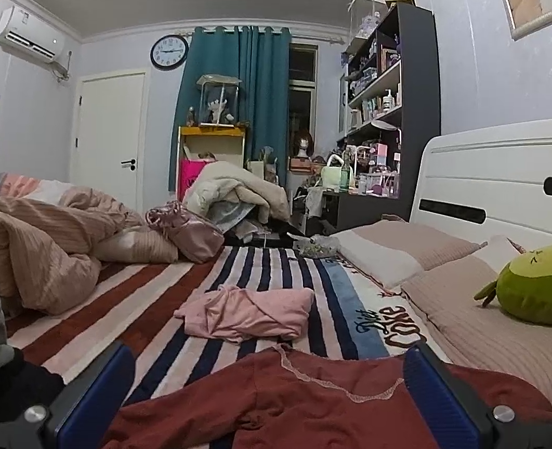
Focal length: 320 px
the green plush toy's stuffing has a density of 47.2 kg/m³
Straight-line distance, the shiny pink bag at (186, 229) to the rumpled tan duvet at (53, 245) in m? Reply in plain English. Straight-line distance, the shiny pink bag at (186, 229) to the rumpled tan duvet at (53, 245): 0.52m.
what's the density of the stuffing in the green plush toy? 47.2 kg/m³
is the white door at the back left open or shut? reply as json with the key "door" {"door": "shut"}
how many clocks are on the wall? there is one clock on the wall.
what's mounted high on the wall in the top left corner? an air conditioner
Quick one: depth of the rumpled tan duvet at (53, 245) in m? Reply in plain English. The rumpled tan duvet at (53, 245) is at a depth of 0.63m.
